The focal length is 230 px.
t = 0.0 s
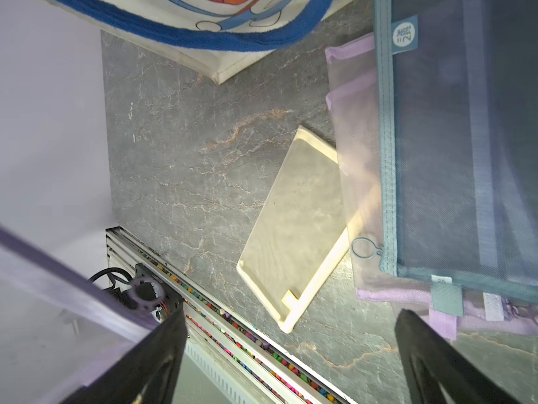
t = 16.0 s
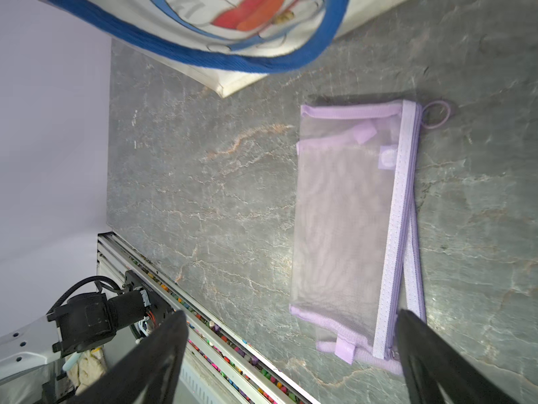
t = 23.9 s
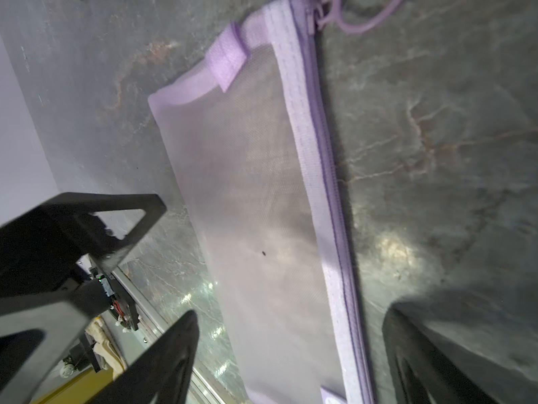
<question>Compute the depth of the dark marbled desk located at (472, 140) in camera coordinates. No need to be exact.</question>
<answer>2 inches.</answer>
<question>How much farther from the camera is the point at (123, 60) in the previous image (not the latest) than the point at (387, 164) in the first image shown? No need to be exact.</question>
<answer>14 inches.</answer>
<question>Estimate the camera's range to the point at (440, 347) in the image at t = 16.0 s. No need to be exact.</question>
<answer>3 inches.</answer>
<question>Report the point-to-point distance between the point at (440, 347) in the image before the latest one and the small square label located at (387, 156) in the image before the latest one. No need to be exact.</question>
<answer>7 inches.</answer>
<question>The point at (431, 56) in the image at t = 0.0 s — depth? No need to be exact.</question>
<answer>7 inches.</answer>
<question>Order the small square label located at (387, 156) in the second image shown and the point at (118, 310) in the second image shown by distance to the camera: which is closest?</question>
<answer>The small square label located at (387, 156) in the second image shown.</answer>
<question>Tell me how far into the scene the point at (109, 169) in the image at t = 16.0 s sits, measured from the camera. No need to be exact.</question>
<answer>25 inches.</answer>
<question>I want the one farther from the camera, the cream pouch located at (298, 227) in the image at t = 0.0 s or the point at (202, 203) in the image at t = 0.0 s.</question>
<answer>The point at (202, 203) in the image at t = 0.0 s.</answer>
